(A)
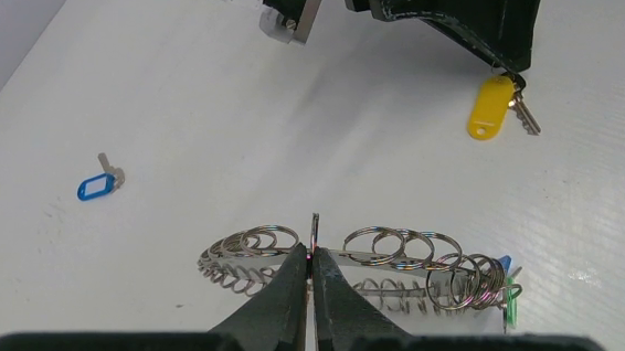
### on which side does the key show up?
right

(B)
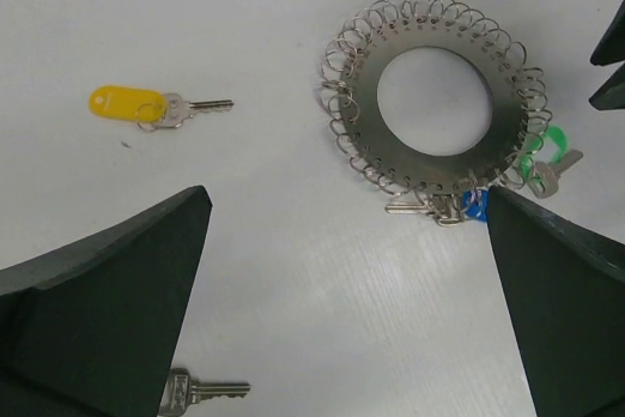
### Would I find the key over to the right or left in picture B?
left

